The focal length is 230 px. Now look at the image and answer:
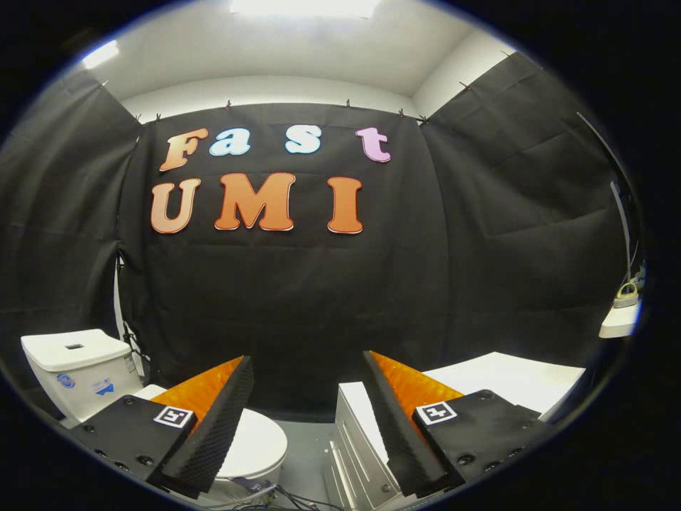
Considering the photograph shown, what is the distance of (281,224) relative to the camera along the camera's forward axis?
1.03m

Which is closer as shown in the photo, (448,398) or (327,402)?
(448,398)

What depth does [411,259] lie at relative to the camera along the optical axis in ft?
3.58

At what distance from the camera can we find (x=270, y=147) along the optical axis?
42.29 inches

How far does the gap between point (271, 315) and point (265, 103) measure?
1.51 meters

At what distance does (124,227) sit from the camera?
35.01 inches

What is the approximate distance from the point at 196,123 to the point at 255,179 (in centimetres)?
75.5

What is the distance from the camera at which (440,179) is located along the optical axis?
3.845ft

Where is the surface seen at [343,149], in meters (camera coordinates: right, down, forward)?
(0.036, -0.666, 1.130)

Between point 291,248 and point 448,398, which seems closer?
point 448,398

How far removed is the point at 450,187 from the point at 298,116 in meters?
1.02

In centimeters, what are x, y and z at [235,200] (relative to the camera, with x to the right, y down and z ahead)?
(-51.1, -31.7, 101.2)

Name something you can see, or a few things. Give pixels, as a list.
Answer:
- toilet lid (256, 444)

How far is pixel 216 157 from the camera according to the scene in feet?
3.37

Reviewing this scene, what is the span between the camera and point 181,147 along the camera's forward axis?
99.4cm

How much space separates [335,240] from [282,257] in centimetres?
25.8

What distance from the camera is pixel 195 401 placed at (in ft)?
0.23

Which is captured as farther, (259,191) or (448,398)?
(259,191)
